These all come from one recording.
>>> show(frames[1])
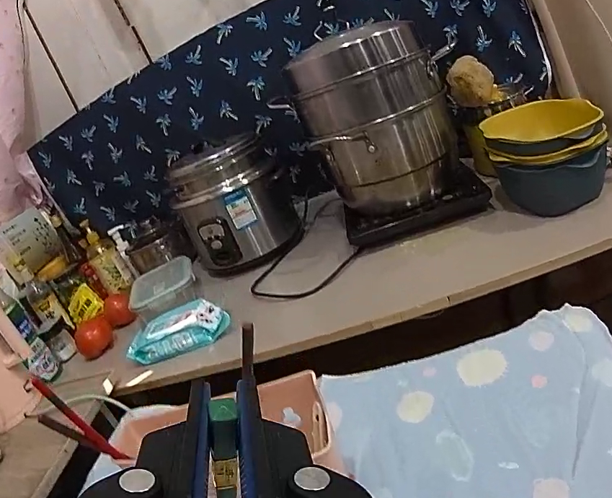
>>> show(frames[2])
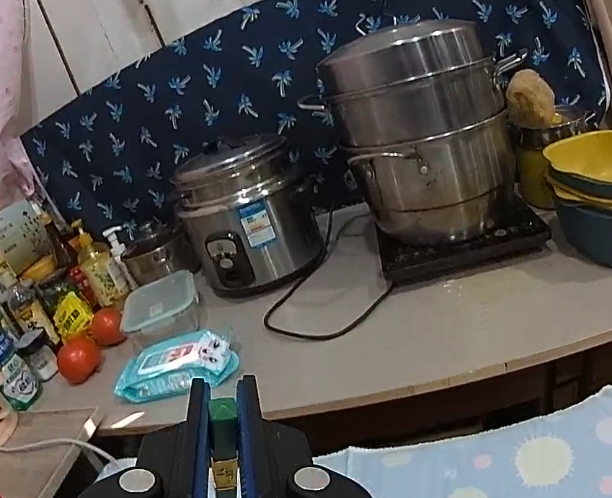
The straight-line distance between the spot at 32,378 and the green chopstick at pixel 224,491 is 31.4in.
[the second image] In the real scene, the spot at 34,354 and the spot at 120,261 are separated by 12.5in, point to point.
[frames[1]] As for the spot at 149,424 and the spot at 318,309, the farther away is the spot at 318,309.
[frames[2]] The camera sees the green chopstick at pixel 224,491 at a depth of 4.3in.
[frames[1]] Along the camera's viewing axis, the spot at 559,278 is 27.0in out.
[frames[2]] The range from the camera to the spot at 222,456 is 4.0in.
